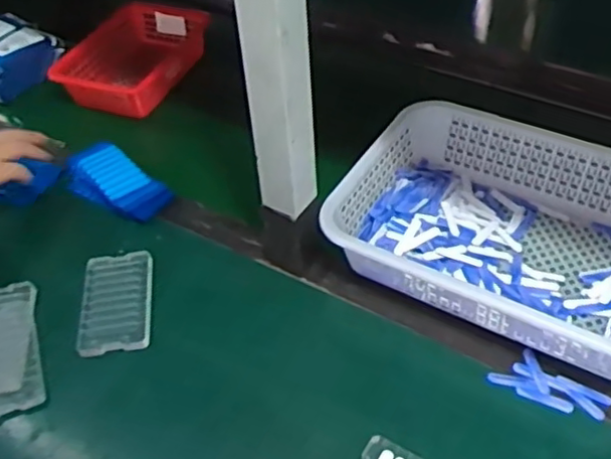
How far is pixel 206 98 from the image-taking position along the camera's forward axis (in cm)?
104.3

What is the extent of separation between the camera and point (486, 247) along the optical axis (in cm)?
72.2

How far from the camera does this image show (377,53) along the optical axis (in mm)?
1006

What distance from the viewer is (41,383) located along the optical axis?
63.6cm

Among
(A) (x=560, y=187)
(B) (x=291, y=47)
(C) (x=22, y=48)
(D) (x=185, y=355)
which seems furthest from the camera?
(C) (x=22, y=48)

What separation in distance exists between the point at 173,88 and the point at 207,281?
39.4 centimetres

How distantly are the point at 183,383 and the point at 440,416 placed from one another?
249 mm

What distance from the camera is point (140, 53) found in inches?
40.71

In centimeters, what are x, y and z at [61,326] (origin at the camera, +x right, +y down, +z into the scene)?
(-24.9, 9.9, 68.6)

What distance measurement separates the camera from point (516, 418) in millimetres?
591

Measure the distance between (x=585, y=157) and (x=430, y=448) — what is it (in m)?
0.371

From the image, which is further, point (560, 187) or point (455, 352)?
point (560, 187)

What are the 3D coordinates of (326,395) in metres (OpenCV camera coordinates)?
(0.020, 0.162, 0.646)

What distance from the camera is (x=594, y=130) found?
3.515 ft

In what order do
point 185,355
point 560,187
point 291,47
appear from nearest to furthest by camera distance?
1. point 291,47
2. point 185,355
3. point 560,187

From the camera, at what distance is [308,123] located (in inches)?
23.40

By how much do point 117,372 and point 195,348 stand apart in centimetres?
7.8

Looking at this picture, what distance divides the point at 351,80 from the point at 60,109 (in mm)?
414

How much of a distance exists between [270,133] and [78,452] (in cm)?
32.9

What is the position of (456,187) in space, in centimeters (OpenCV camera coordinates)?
(18.3, -5.1, 79.4)

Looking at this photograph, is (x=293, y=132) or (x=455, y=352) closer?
(x=293, y=132)

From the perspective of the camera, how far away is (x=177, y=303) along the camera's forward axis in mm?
708

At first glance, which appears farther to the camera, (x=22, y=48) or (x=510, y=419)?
(x=22, y=48)
